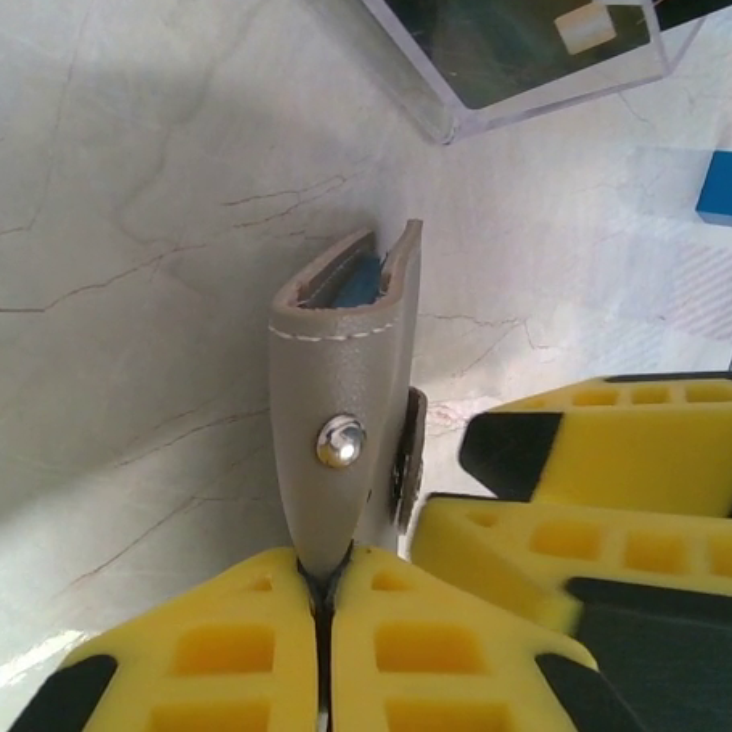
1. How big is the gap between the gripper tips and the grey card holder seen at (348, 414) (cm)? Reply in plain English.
The grey card holder is located 2.9 cm from the end effector's fingertips.
